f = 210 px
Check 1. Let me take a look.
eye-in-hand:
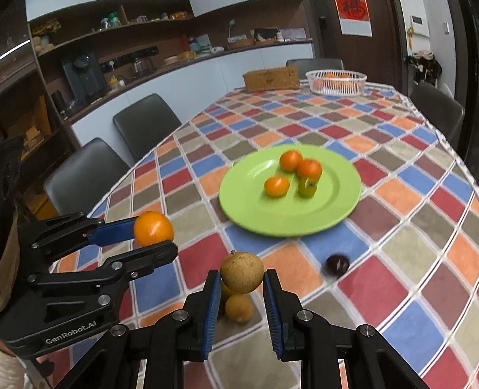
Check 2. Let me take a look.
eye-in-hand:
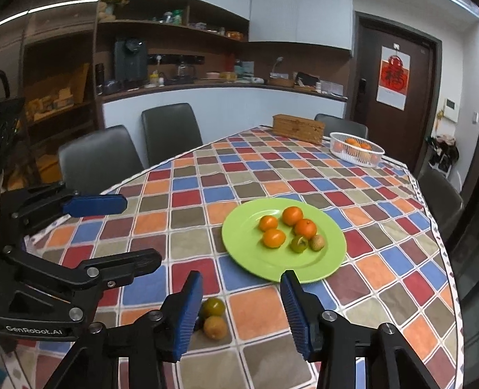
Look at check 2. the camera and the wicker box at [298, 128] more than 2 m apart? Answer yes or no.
no
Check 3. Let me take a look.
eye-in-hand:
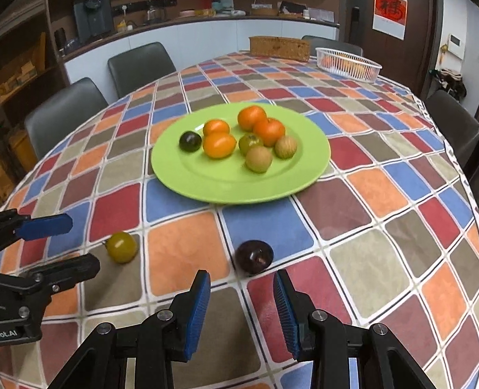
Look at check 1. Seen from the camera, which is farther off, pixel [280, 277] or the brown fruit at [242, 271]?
Pixel [280, 277].
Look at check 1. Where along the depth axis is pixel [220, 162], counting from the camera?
Roughly 0.452 m.
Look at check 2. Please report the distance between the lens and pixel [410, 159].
1.780 m, roughly.
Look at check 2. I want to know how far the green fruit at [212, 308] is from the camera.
0.222 m or so.
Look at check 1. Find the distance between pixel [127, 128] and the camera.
About 0.979 m.
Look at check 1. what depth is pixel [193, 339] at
Its depth is about 0.065 m.
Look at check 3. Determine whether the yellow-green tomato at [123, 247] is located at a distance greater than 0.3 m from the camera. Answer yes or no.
no
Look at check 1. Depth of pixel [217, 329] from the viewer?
Roughly 0.187 m from the viewpoint.
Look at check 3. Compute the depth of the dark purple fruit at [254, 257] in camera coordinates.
Close to 0.145 m.
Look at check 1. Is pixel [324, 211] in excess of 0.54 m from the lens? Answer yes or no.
no
